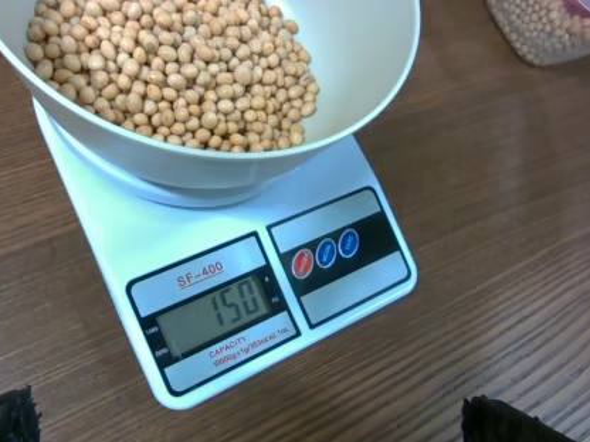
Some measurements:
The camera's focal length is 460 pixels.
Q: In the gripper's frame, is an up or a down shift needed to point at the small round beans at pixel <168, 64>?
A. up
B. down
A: A.
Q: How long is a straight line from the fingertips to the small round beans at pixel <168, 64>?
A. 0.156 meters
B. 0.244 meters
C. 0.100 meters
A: A.
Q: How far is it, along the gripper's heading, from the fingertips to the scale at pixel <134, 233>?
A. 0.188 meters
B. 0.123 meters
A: B.
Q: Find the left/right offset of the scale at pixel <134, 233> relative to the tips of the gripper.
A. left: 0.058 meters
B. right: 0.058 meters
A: A.
